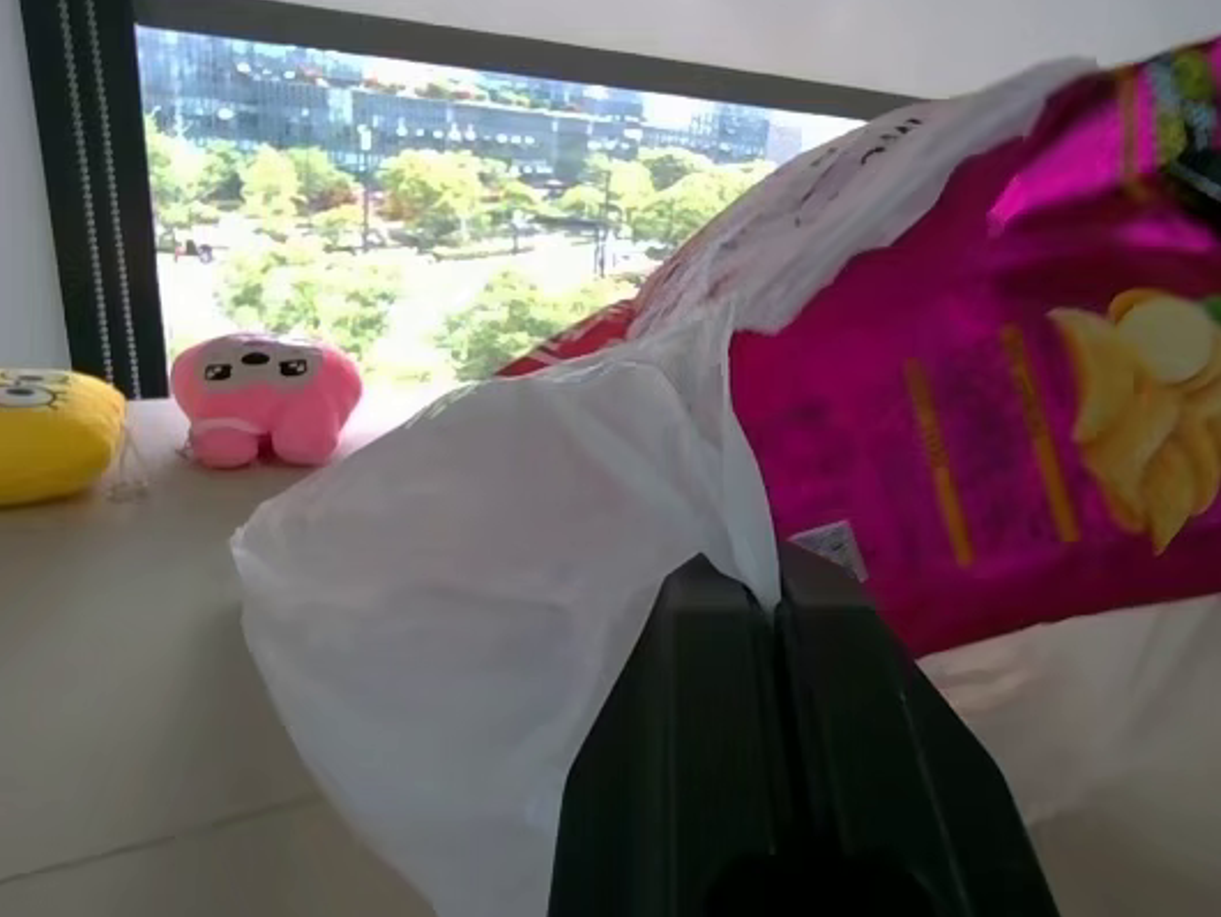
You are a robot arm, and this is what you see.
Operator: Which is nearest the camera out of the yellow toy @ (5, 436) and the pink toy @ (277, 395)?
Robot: the yellow toy
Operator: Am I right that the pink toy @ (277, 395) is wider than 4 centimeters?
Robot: yes
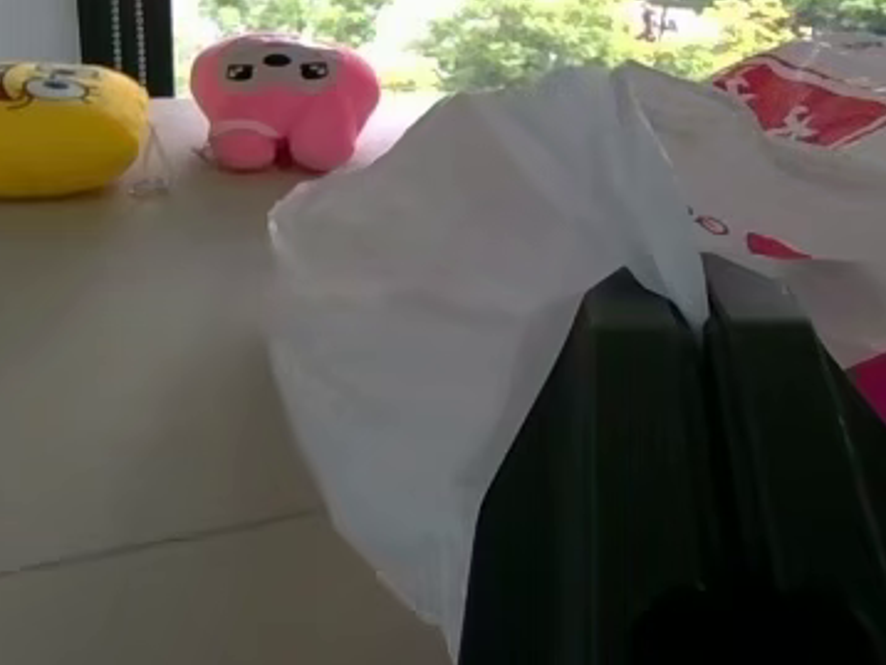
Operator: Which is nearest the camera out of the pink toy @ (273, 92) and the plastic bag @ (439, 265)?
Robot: the plastic bag
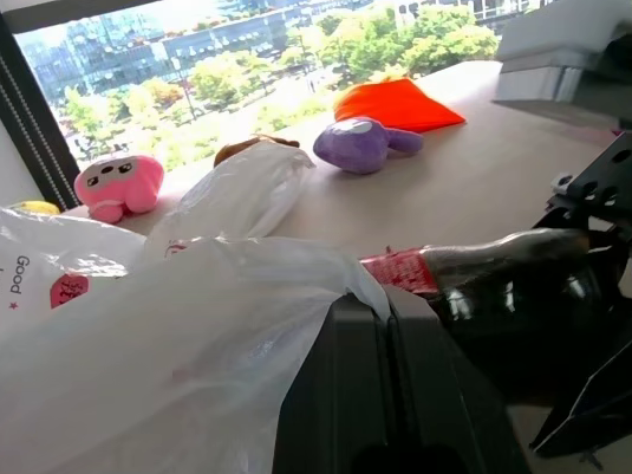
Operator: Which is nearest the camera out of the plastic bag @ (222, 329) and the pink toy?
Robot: the plastic bag
